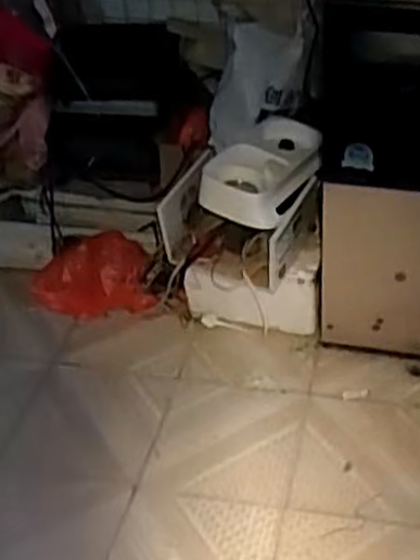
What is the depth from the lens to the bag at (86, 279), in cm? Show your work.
Opposite edges: (32, 295), (156, 296)
True size parallel to the image plane ≈ 26.8 cm
Apparent size = √((156 - 32)² + (296 - 295)²) = 124 px
Focal length ≈ 810 px
Depth = focal length · true size / apparent size = 810 · 26.8 / 124 = 175.1 cm
